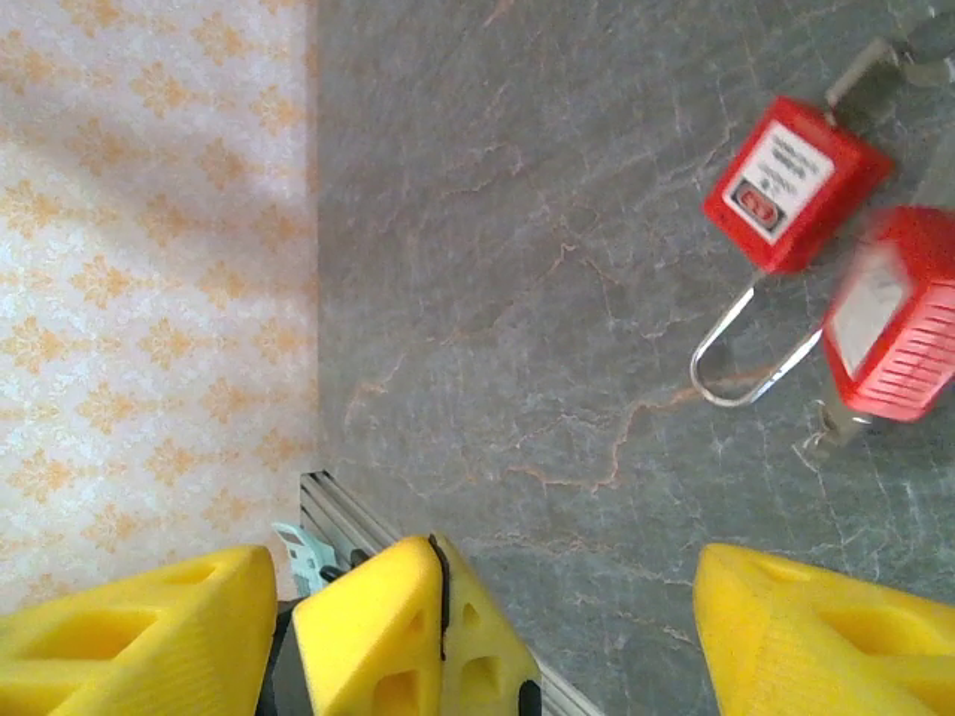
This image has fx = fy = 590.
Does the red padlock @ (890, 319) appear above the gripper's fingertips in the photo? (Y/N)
Y
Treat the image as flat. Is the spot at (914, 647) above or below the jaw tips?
below
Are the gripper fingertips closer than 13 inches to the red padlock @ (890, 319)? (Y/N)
Y
